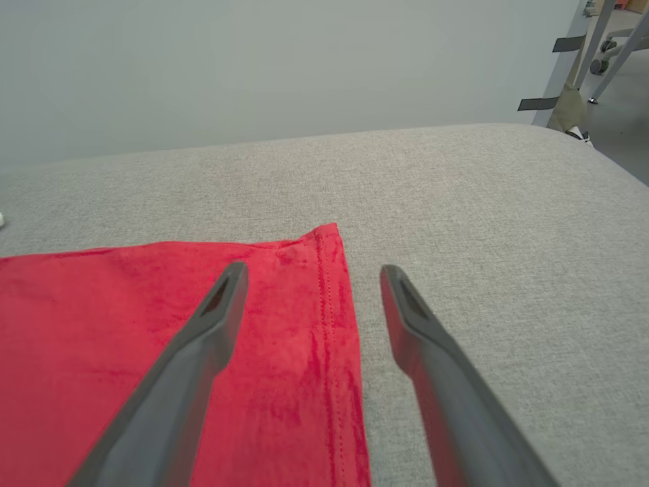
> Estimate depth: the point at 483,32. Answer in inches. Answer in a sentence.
The distance from the camera to the point at 483,32 is 19.5 inches.
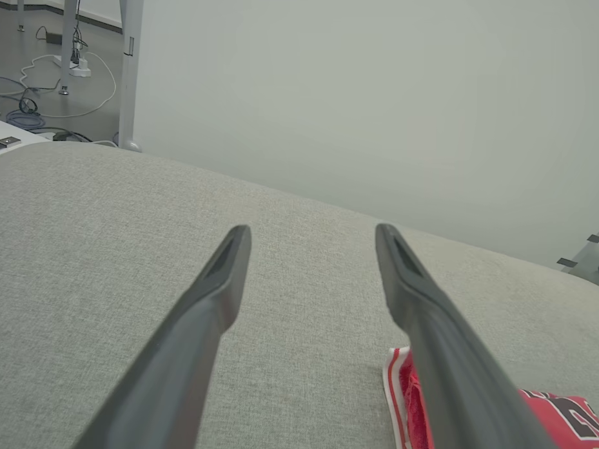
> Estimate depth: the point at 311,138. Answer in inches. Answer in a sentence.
The distance from the camera to the point at 311,138 is 26.4 inches.
